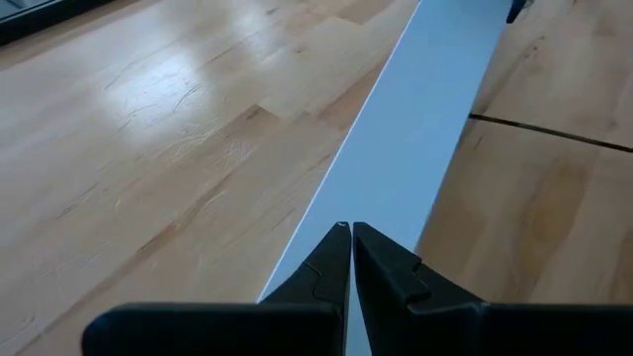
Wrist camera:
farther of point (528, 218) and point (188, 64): point (188, 64)
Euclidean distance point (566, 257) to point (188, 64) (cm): 38
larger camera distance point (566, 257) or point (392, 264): point (566, 257)
